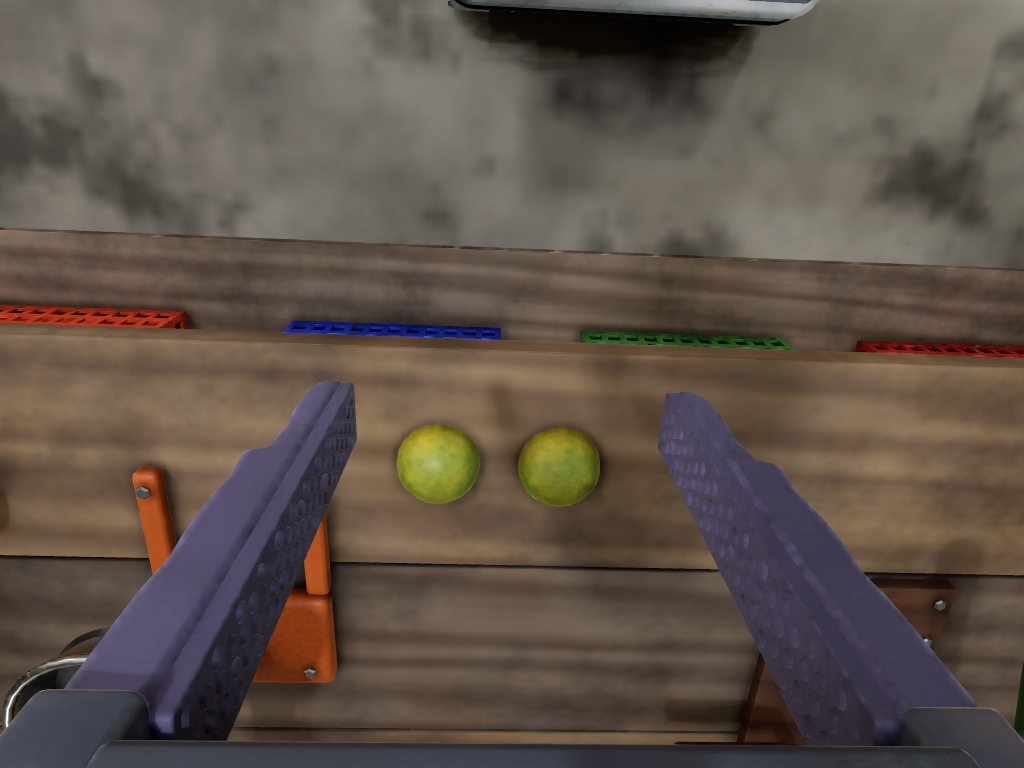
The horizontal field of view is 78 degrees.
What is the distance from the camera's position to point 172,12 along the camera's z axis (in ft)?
3.556

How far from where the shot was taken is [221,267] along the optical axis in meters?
1.054

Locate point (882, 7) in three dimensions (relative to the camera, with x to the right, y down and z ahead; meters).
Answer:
(0.651, -0.662, 1.108)

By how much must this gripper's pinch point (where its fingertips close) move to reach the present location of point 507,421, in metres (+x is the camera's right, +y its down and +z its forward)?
(-0.003, 0.022, 0.343)

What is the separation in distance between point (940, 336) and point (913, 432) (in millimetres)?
761

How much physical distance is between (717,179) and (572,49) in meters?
0.363

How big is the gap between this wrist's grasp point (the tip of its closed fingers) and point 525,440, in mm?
352

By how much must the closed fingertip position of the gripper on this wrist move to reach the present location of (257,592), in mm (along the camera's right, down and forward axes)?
(-39, 24, -71)

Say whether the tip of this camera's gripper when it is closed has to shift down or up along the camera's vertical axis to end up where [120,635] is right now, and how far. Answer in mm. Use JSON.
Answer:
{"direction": "down", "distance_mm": 24}

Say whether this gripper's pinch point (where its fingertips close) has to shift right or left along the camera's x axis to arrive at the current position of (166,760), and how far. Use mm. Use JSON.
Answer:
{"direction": "left", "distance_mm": 30}

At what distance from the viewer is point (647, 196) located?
1221 millimetres

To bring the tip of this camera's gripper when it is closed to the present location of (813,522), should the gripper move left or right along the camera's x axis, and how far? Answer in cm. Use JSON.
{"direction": "right", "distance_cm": 5.4}

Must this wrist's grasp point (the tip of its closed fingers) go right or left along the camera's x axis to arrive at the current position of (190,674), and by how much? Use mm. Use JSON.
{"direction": "left", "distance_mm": 38}

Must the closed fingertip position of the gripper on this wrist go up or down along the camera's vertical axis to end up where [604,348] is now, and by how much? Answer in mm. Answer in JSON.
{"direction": "up", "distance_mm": 37}

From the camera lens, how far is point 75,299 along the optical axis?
1.068 metres

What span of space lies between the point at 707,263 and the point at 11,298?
3.868 feet

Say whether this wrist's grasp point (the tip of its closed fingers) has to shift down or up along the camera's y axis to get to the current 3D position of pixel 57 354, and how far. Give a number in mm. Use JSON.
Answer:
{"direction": "up", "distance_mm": 31}

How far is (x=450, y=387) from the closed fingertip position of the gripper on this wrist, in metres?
0.334

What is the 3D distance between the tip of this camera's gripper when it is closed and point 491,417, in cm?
34.2

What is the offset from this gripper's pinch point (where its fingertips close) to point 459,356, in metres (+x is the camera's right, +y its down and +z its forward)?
(-0.040, -0.030, 0.320)
